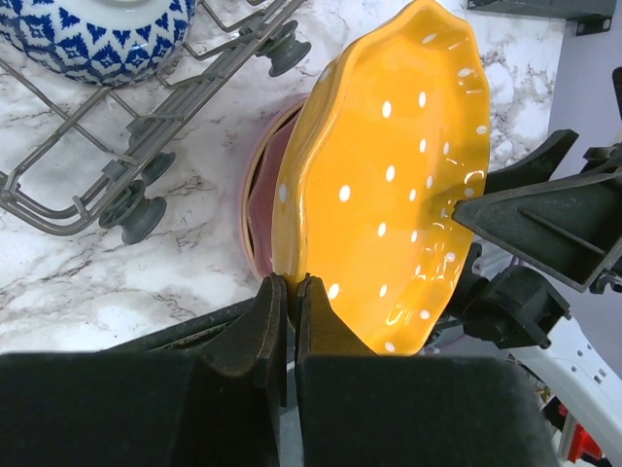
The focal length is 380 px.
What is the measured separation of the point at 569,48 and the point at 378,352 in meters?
0.606

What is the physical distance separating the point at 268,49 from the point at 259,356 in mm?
180

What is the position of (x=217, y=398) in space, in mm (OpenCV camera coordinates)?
(-12, 19, 46)

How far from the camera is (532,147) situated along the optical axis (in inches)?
23.10

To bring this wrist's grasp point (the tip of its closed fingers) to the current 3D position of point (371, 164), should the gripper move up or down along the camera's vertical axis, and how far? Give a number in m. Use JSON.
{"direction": "up", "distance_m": 0.055}

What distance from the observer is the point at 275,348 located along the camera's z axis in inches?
3.25

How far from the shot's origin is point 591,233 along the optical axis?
0.684 ft

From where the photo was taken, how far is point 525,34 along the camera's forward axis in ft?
1.630

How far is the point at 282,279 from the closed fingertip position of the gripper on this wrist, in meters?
0.016

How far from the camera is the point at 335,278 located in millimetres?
186

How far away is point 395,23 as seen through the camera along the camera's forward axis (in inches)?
5.80

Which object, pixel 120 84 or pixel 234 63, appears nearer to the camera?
pixel 234 63

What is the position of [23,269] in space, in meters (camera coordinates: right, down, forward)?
(-0.186, 0.020, 0.240)

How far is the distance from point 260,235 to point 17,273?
0.519 feet

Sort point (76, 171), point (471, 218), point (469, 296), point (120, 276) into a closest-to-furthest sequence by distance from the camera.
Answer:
point (471, 218), point (76, 171), point (120, 276), point (469, 296)

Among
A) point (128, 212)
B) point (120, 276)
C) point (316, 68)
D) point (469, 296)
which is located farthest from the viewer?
point (469, 296)

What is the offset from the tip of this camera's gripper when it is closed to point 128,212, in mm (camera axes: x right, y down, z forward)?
(-78, -31, 24)

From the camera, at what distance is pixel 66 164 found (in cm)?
23.9

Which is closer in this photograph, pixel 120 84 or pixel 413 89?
pixel 413 89

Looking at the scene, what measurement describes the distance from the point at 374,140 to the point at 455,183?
0.098 meters

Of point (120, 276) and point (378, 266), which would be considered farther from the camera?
point (120, 276)

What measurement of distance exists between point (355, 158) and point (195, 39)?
0.553 feet

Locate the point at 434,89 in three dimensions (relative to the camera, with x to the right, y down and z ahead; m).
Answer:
(0.068, -0.083, 0.212)

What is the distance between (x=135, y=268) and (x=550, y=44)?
61.5 cm

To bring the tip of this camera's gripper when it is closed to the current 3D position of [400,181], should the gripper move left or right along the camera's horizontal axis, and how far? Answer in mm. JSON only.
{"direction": "right", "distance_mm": 55}

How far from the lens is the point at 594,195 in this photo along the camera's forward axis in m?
0.206

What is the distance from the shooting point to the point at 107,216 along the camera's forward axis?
0.584ft
